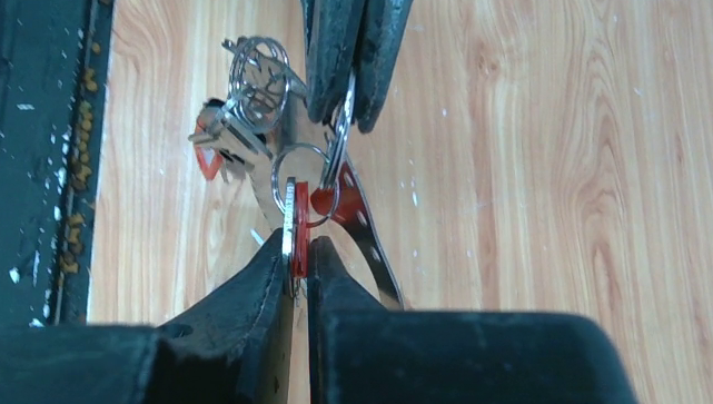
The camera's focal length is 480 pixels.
[request] Camera distance of the spot at (571, 205)?
[reply] 37.3 centimetres
[request] Checking: how far is the spot at (571, 23) from my camera right now?
[reply] 39.8 centimetres
[request] checking depth order, the spot at (338, 5) or the spot at (614, 264) nearer the camera?
[reply] the spot at (338, 5)
[request] Camera distance of the spot at (39, 277)?
[reply] 27.4 centimetres
[request] What's the z-distance of the spot at (417, 178) from the camera?
[reply] 34.4 centimetres
[request] The spot at (573, 28): less than 20 centimetres from camera? Write 1 for yes and 0 for no.
[reply] 0
